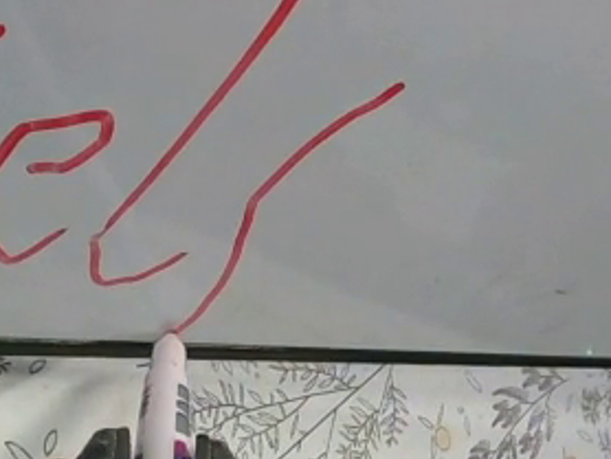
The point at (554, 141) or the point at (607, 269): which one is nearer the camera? the point at (554, 141)
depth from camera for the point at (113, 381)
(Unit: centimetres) 22.4 centimeters
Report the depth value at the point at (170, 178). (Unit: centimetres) 17.0 centimeters
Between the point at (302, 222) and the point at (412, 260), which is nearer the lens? the point at (302, 222)
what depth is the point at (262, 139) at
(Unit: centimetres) 17.2 centimeters
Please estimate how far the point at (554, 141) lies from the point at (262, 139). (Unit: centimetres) 7.6 centimeters
